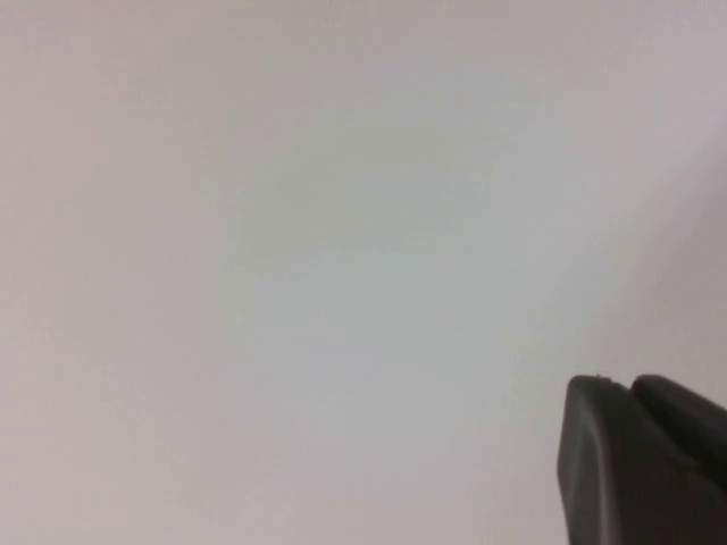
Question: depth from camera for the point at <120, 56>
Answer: 391 millimetres

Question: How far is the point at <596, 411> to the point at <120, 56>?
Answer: 370 millimetres

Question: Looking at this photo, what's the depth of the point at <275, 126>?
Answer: 395 millimetres

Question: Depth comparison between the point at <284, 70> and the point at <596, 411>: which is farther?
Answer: the point at <284, 70>

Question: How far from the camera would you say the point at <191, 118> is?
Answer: 397 millimetres

